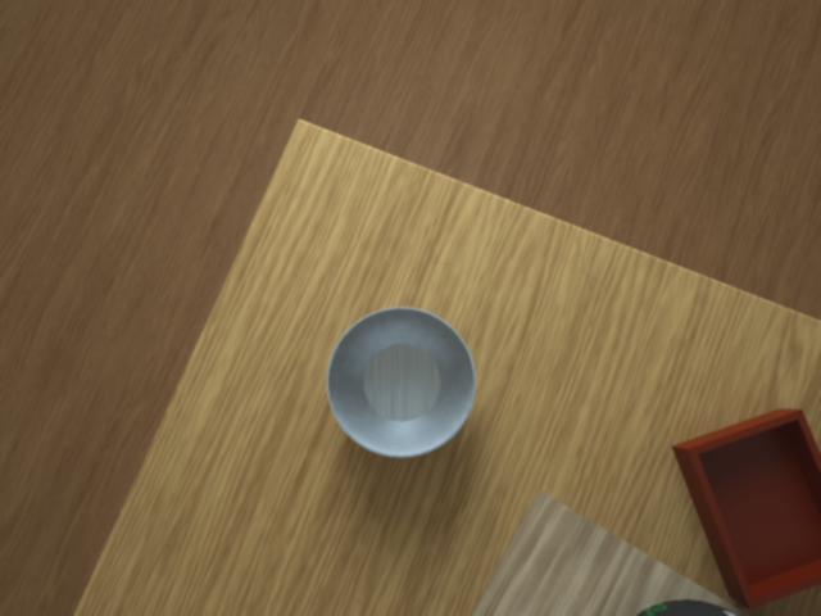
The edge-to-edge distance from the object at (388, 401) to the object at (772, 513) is 14 cm.
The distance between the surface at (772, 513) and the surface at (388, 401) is 26 cm.
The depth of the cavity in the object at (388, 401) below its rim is 4 cm.
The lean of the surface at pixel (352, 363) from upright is 35 degrees.
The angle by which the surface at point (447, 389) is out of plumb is 41 degrees.
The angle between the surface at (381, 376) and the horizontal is 0 degrees.
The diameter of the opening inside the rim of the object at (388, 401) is 9 cm.
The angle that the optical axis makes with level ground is 82 degrees.
